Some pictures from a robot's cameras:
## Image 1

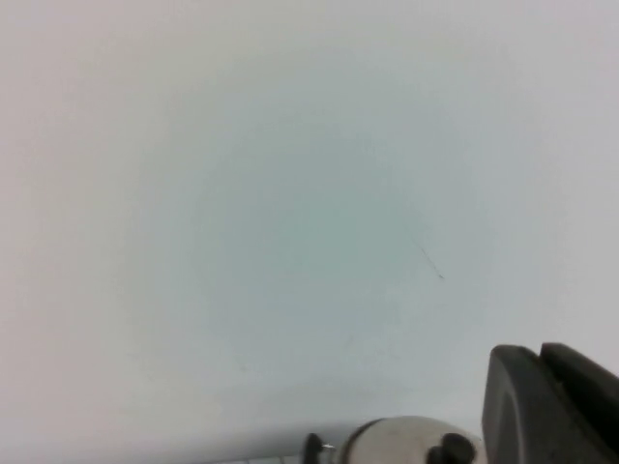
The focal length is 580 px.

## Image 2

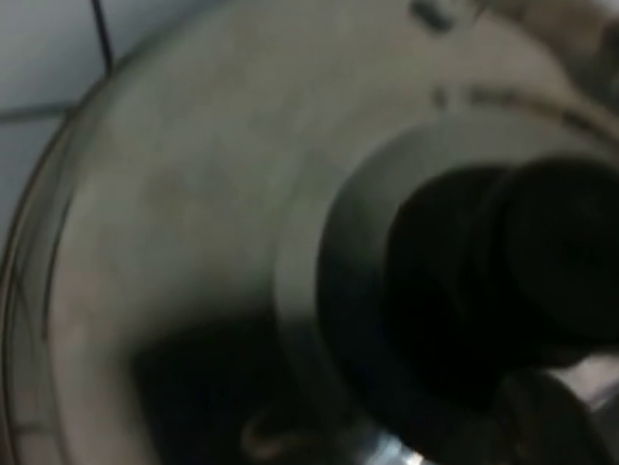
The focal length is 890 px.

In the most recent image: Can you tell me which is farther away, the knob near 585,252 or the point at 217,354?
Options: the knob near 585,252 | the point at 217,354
the point at 217,354
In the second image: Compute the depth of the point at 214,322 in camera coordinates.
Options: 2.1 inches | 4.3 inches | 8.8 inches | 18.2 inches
8.8 inches
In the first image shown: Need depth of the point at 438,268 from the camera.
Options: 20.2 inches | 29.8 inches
29.8 inches
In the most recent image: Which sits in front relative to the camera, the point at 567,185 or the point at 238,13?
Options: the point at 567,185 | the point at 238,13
the point at 567,185
